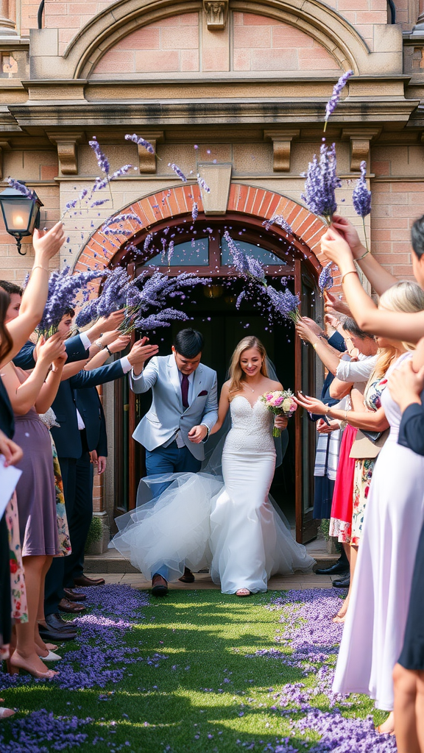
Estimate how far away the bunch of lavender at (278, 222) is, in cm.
386.0
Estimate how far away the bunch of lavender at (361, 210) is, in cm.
295.9
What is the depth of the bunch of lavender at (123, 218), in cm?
382.6
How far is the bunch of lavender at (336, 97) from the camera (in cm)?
282.0
